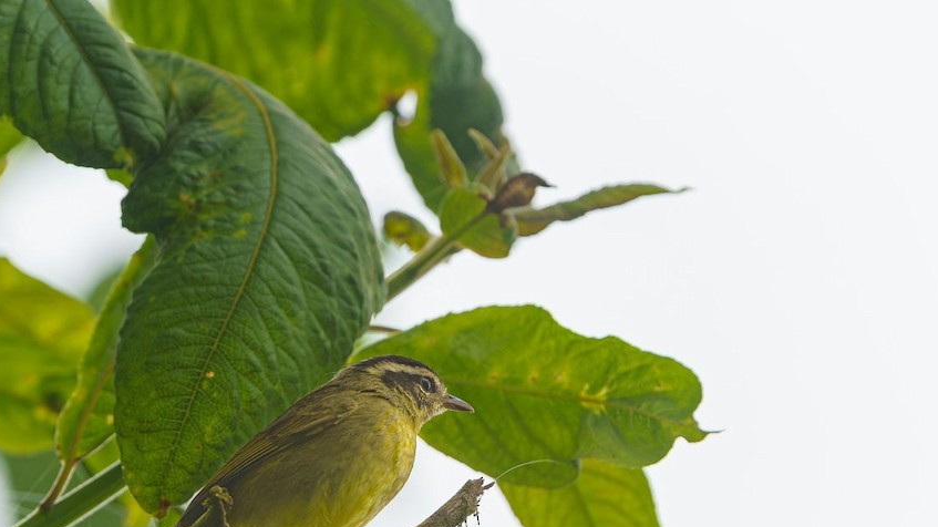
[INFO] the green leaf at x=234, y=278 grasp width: 8.3 cm
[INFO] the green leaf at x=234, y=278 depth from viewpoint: 64.2 cm
